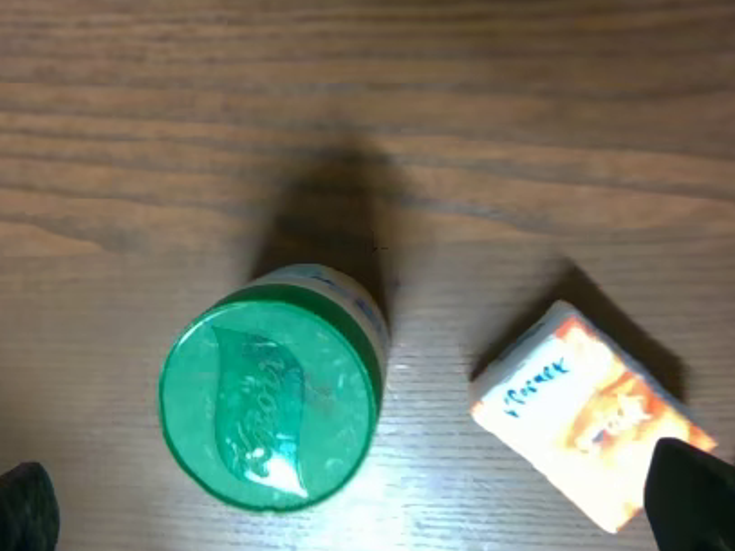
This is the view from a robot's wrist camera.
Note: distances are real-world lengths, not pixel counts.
Estimate the distance that separates pixel column 302, row 186 and pixel column 111, row 495.
Answer:
about 16.9 cm
I'd like the distance from the camera to pixel column 515, row 98.
Answer:
about 23.0 cm
Where along the depth axis is pixel column 461, row 503, counting from the camera?
Answer:
about 25.2 cm
Distance, pixel column 461, row 503 to pixel column 515, row 98?
Answer:
about 16.8 cm
At what distance from the camera does pixel column 539, row 497 appear?
Answer:
about 24.9 cm
From the camera, how far is pixel column 58, row 94?
Answer:
about 24.3 cm
